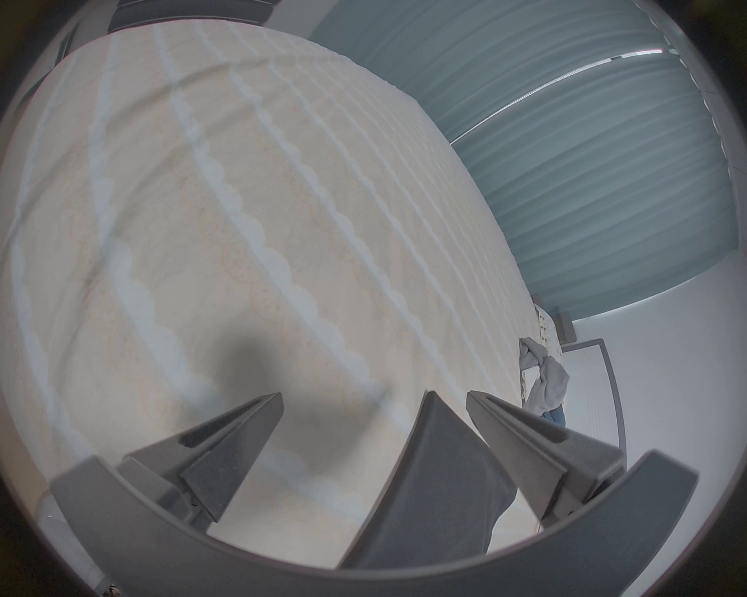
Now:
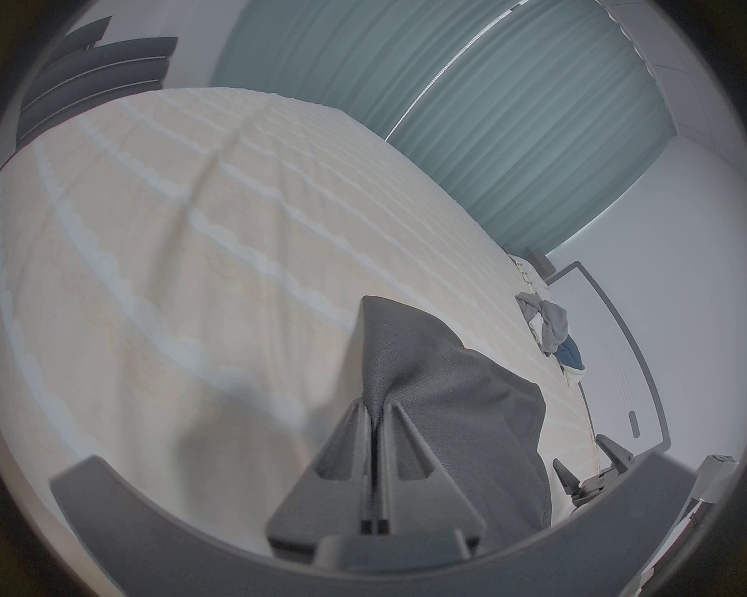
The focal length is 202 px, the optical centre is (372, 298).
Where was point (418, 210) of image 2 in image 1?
[435, 191]
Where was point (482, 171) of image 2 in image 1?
[538, 209]
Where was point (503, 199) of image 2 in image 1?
[550, 245]
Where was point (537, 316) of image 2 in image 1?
[534, 369]
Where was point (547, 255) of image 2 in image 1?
[574, 322]
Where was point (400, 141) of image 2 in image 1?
[465, 150]
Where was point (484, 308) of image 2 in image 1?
[463, 315]
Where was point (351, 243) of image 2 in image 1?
[302, 153]
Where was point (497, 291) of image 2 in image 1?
[497, 317]
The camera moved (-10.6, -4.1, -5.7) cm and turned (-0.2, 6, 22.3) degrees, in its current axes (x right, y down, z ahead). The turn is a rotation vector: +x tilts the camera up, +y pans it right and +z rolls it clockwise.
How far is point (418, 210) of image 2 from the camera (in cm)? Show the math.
In image 1: (435, 191)
Lens distortion: too large to triangulate
Estimated depth ≈ 42.7 cm
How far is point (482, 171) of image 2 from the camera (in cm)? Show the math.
In image 1: (538, 209)
Lens distortion: too large to triangulate
Estimated depth ≈ 118.3 cm
